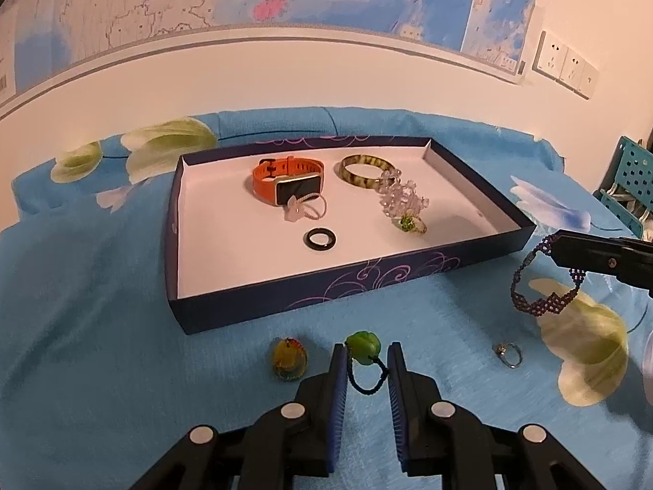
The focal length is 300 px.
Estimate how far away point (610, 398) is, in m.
0.160
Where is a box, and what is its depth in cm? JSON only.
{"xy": [235, 262], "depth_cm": 19.4}
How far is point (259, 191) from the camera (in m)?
0.239
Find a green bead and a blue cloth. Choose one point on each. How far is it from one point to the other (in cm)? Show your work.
Green bead: pixel (363, 346), depth ≈ 12.3 cm
Blue cloth: pixel (130, 368), depth ≈ 12.6 cm
Difference across the image ≈ 13.4 cm
Depth difference = 12.6 - 12.3 = 0.3 cm
Straight-line distance = sqrt(difference across the image^2 + depth difference^2) = sqrt(13.4^2 + 0.3^2) = 13.4 cm
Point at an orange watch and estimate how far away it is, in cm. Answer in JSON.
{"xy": [279, 180], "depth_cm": 22.7}
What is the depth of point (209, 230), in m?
0.211
